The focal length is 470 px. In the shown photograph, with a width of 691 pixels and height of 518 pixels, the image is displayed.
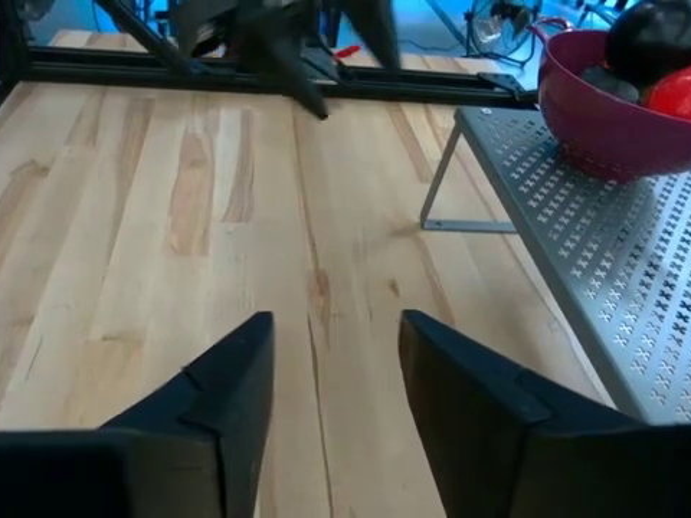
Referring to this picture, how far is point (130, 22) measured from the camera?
1.926ft

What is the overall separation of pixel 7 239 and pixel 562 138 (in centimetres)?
48.3

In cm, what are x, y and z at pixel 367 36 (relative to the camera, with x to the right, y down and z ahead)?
(1.5, -15.2, 32.2)

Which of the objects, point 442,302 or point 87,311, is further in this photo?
point 442,302

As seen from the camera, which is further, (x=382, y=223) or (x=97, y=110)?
(x=97, y=110)

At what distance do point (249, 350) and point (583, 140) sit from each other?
1.099 ft

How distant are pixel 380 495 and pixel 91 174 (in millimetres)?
432

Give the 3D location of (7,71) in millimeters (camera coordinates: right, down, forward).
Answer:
(-458, -256, 589)

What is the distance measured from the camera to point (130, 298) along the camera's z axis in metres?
0.386

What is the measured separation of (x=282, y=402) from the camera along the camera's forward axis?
346 millimetres

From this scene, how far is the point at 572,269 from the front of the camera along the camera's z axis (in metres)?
0.296

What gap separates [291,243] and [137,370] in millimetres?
192

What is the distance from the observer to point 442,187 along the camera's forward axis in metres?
0.584

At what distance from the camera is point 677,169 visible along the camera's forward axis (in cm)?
34.0

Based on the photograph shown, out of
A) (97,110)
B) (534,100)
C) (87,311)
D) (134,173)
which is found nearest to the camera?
(87,311)

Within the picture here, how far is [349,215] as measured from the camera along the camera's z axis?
0.515m

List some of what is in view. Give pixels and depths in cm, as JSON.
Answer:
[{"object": "dark ball", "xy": [658, 30], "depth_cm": 33.6}]

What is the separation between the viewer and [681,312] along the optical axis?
0.285 meters
